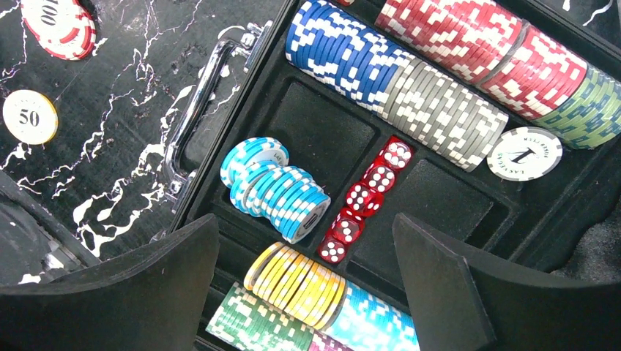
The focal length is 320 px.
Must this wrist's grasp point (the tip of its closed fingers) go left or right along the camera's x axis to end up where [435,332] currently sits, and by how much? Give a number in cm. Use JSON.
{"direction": "right", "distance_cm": 4.1}

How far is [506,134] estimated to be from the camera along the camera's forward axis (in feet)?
0.63

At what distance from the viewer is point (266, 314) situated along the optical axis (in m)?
0.22

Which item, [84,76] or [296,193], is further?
[84,76]

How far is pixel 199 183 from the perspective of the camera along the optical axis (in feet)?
0.67

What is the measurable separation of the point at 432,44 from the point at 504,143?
0.08 metres

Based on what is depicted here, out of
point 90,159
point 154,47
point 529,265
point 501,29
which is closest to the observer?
point 501,29

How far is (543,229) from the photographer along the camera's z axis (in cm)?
18.9

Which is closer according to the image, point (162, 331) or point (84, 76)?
point (162, 331)

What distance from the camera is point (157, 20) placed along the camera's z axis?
217 millimetres

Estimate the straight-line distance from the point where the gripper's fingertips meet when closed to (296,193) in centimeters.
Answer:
4.7

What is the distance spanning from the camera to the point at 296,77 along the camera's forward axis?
0.20 meters

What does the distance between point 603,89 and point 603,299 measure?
17.7 cm

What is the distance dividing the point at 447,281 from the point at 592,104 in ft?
0.49

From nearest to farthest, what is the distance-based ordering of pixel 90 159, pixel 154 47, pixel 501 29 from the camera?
1. pixel 501 29
2. pixel 154 47
3. pixel 90 159

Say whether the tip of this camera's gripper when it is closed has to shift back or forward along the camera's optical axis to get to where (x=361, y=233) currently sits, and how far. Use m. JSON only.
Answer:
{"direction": "forward", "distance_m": 0.064}

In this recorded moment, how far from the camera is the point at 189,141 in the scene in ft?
0.77

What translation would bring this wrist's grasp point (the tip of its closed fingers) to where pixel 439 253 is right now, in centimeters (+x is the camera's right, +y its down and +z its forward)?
(4.1, 0.3, -5.4)

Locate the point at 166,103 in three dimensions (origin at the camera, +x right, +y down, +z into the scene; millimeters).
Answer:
(-105, -55, 229)

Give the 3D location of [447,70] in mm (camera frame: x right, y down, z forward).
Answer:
(80, -64, 185)

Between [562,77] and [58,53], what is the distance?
31.5 cm

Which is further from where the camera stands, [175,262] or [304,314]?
[304,314]

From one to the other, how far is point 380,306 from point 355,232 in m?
0.06

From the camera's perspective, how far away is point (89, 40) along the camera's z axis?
0.719ft

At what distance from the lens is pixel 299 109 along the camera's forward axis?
21.5 centimetres

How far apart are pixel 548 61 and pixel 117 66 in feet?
0.89

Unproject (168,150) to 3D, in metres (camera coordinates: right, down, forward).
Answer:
(-0.103, -0.021, 0.228)
